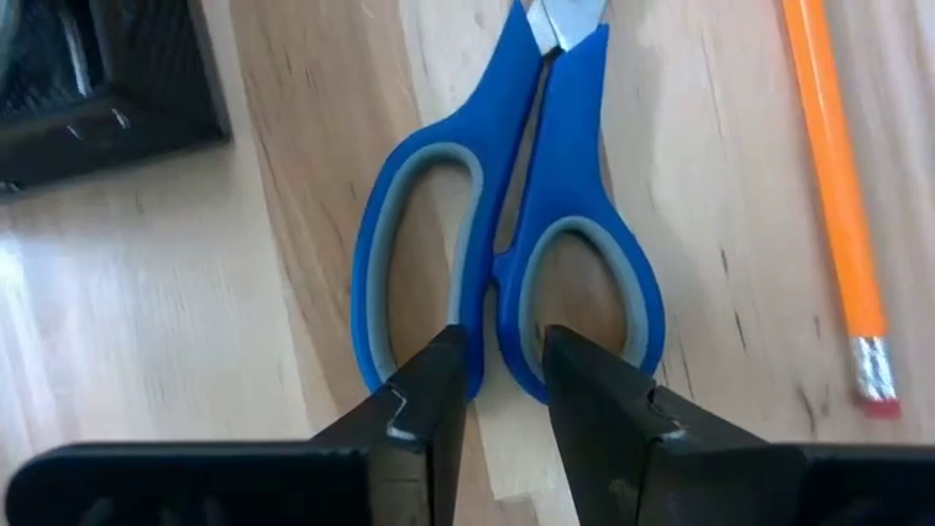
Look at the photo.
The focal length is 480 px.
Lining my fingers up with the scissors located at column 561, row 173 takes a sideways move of 1.1 cm right.
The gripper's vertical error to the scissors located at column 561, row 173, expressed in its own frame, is 3.8 cm up.
